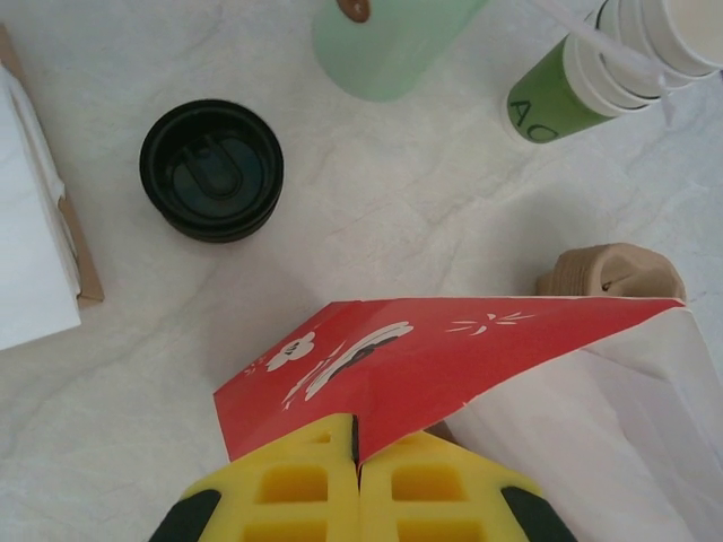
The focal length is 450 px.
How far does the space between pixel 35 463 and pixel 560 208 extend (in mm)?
483

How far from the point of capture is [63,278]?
245 mm

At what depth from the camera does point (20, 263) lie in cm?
24.0

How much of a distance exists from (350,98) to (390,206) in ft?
0.32

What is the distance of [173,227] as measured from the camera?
302mm

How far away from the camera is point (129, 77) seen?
32.7 cm

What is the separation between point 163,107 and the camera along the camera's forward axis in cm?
33.3

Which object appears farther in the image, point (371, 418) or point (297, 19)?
point (297, 19)

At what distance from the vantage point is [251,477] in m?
0.07

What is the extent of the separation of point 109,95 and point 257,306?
0.19 metres

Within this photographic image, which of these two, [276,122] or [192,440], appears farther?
[276,122]

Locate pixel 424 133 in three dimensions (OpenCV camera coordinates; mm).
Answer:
(63, -126, 402)

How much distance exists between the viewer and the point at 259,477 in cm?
6.7

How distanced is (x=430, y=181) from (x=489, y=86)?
0.12 meters

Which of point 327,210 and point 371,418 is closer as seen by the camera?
point 371,418

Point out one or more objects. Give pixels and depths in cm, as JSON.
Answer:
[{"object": "white box", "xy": [35, 248], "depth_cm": 24.2}, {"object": "pale green pot", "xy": [383, 40], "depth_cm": 30.8}]

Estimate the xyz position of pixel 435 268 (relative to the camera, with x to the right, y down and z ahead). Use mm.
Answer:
(71, -4, 393)

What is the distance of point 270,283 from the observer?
346 mm
